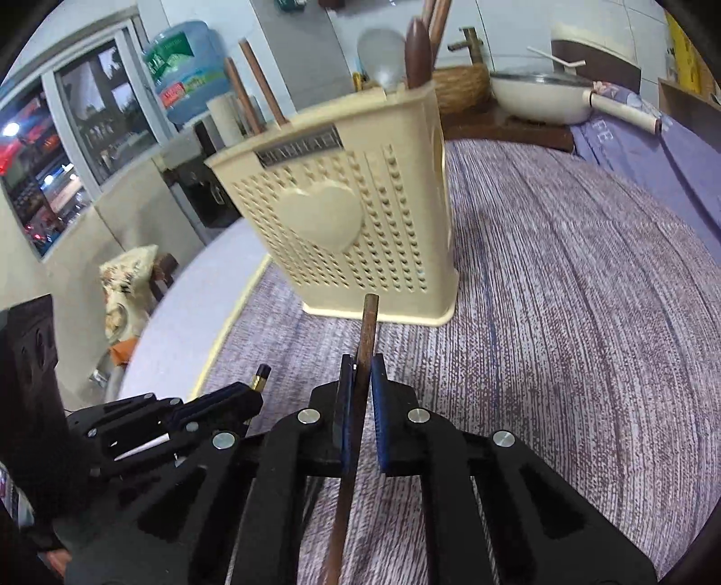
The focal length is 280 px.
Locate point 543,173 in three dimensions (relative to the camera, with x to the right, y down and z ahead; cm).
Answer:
(25.7, -16.4, 30.1)

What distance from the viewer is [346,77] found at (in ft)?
2.956

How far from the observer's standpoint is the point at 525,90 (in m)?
0.400

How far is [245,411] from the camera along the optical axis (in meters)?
0.142

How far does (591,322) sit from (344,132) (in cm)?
20.4

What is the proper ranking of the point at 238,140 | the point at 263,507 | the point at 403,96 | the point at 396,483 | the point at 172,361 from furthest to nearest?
the point at 238,140 → the point at 172,361 → the point at 396,483 → the point at 403,96 → the point at 263,507

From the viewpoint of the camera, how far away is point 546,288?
18.4cm

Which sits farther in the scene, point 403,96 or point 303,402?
point 303,402

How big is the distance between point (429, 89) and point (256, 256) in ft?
1.019

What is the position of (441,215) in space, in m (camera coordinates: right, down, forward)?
(0.044, -0.040, 0.141)

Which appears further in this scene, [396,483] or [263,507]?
[396,483]

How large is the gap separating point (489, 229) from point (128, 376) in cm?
48.3

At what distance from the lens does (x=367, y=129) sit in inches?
4.16

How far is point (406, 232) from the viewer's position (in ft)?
0.479

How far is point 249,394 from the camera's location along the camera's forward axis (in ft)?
0.483

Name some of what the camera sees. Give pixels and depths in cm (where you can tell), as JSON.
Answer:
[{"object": "brown wooden chopstick", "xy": [368, 324]}, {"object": "white pan", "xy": [536, 96], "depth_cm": 39.3}]

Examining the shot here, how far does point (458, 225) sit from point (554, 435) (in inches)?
8.64

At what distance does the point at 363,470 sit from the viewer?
139 mm
